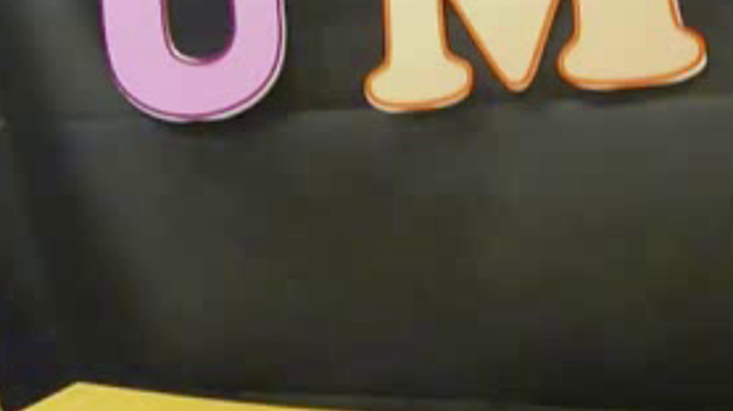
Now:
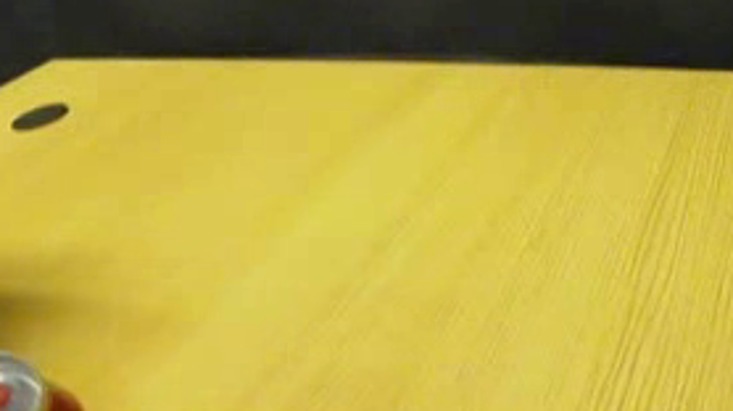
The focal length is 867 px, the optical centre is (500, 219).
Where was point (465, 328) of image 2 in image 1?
out of view
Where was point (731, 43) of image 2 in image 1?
[656, 389]
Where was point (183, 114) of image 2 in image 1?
out of view
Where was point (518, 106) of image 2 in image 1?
out of view
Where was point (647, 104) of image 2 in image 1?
out of view
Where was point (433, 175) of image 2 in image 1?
out of view
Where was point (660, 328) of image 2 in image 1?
out of view
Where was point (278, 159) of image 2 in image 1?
out of view
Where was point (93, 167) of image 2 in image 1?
out of view
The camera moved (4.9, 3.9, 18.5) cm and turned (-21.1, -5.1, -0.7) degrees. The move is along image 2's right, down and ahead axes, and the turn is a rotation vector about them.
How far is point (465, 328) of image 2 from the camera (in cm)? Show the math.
Same point in image 1: out of view, so can't triangulate
Depth by eye ≈ 35.0 cm
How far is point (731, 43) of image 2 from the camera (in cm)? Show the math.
Same point in image 1: (656, 389)
Lens distortion: too large to triangulate
Depth by eye ≈ 65.1 cm
